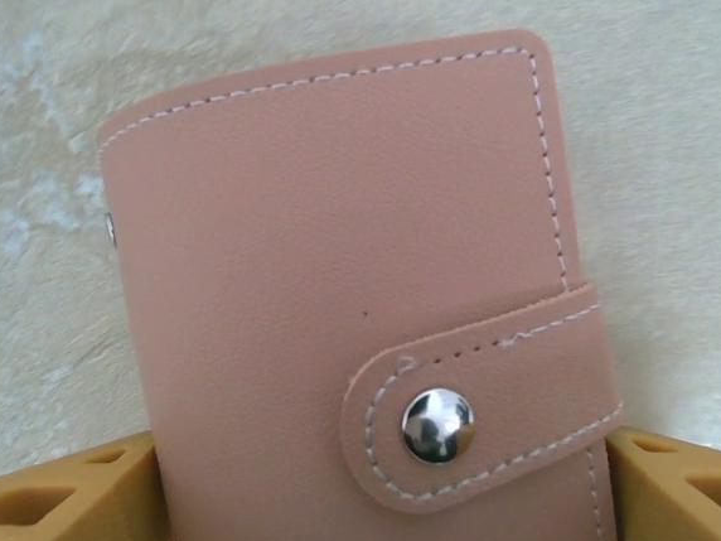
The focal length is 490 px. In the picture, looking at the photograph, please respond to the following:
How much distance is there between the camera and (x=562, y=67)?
9.1 centimetres

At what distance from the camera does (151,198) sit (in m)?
0.069

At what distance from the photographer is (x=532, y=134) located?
0.069m

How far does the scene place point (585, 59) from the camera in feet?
0.296

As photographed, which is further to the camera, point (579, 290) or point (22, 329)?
point (22, 329)

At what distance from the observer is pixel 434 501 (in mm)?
63

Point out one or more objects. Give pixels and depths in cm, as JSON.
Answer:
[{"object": "pinkish-brown leather bifold card holder", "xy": [338, 285], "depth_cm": 6.6}]

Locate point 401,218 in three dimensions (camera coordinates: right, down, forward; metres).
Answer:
(0.006, -0.007, 0.067)

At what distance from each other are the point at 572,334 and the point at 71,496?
75 mm

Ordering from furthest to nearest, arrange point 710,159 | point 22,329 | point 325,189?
point 22,329, point 710,159, point 325,189

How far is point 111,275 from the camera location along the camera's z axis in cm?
10.5

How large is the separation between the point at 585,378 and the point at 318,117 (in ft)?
0.172

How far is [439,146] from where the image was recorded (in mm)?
67

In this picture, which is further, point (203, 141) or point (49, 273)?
point (49, 273)

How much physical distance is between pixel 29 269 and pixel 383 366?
8.9cm

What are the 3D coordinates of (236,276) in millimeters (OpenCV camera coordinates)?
(-17, 1, 67)

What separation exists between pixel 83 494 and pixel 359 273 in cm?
5.0

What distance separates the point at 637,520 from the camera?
7.4cm
